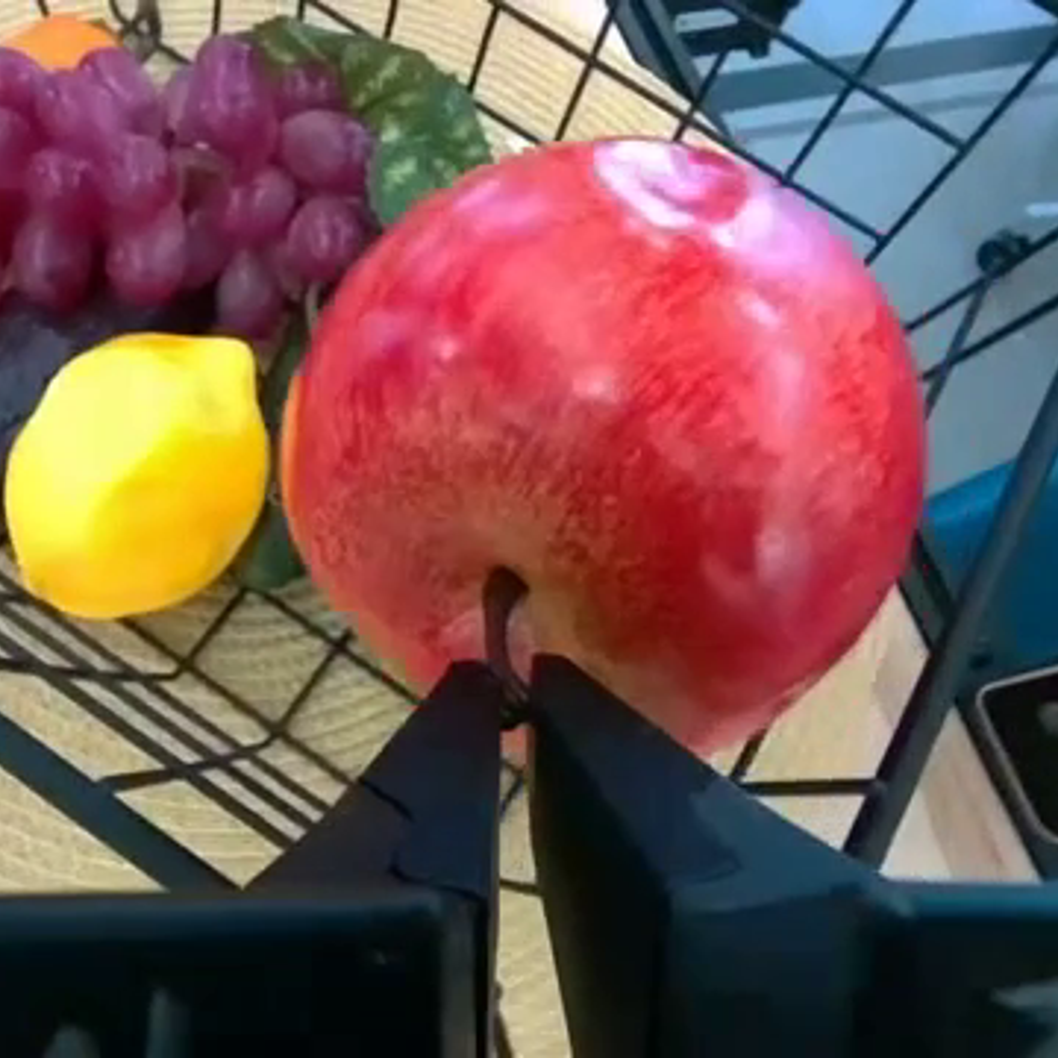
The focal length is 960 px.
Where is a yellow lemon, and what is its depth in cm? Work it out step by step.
Pixel: (142, 445)
Endpoints: (112, 341), (161, 607)
Span in the image = √((161 - 112)² + (607 - 341)²) = 270 px
Real span ≈ 5.8 cm
Distance from the camera = focal length × real span / span in the image = 960 × 5.8 / 270 = 20.6 cm
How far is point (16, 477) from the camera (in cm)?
19.5
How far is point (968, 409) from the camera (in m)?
1.30
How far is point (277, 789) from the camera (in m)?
0.23
